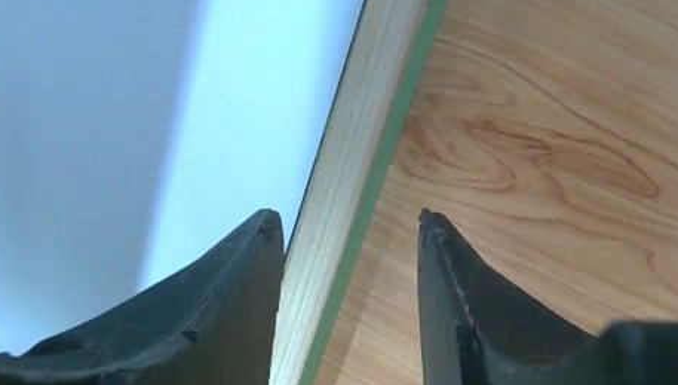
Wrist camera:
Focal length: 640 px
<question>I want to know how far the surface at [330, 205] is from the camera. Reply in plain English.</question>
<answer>0.186 m from the camera.</answer>
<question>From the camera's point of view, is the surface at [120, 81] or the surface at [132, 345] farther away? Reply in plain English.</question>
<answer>the surface at [120, 81]</answer>
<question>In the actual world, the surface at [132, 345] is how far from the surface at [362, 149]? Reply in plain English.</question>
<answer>Approximately 0.110 m.</answer>
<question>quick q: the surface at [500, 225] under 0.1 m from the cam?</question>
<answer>no</answer>
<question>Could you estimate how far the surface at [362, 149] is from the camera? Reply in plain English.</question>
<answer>The depth is 0.177 m.</answer>
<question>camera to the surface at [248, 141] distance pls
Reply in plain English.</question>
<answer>I'd say 0.204 m.</answer>
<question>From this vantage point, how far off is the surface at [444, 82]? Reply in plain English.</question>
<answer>Close to 0.178 m.</answer>
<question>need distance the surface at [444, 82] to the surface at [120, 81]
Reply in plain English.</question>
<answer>Best guess: 0.112 m.</answer>
